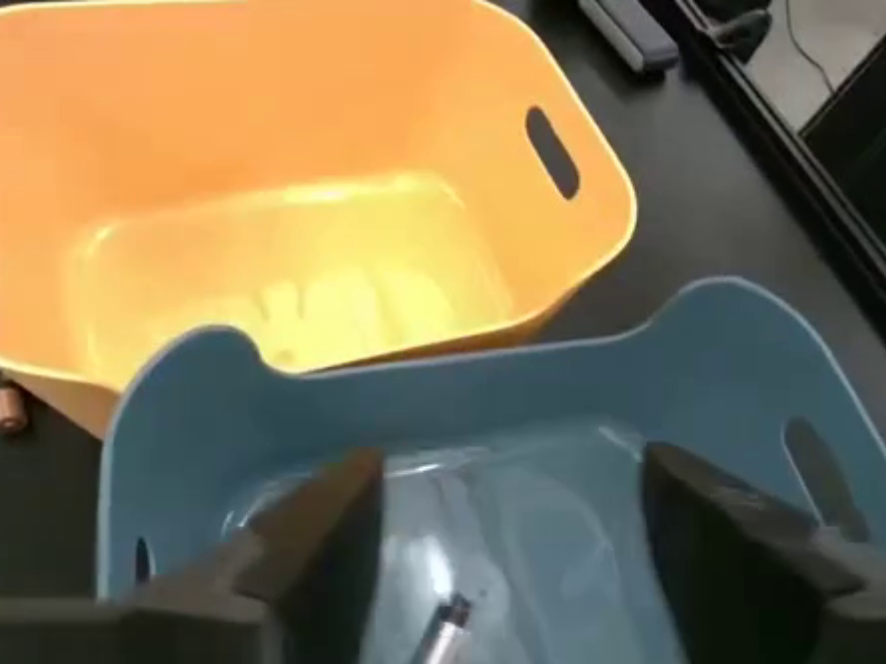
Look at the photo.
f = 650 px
1. Where do I need to move, side to side and up and down, to be pointing at the battery at (445, 635) in cm? Return JSON. Use signs: + is right and up.
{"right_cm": -1.0, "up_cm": -16.4}
2. Determine the axial distance between the fingertips and the battery at (445, 635). [cm] Return JSON.
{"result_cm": 13.6}
3. How far apart are the jaw tips and the blue bin at (511, 429) in cm? Return JSON.
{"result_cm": 24.3}
